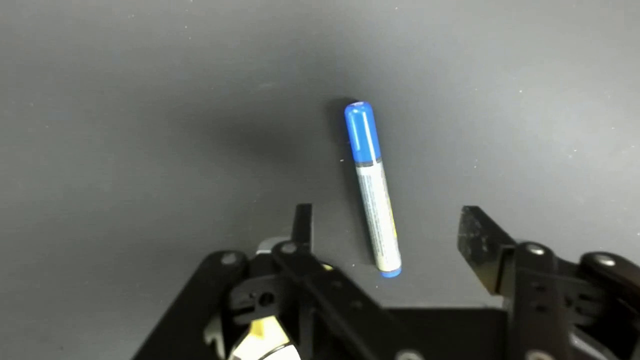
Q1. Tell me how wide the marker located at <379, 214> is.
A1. 1.9 cm

